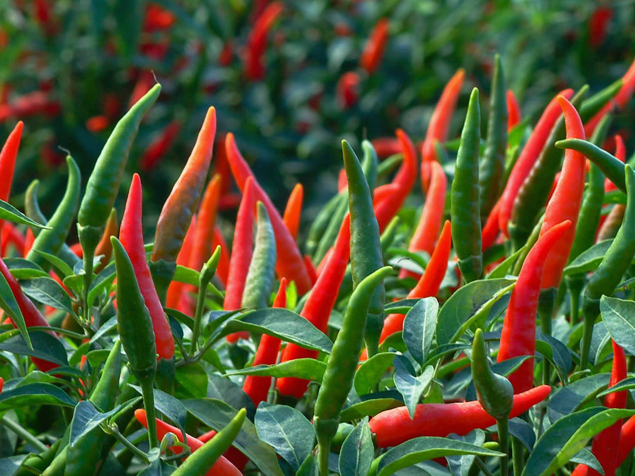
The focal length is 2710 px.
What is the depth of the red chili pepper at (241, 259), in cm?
111.2
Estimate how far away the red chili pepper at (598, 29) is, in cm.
235.8
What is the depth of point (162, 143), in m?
2.35
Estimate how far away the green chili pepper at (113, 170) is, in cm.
104.5
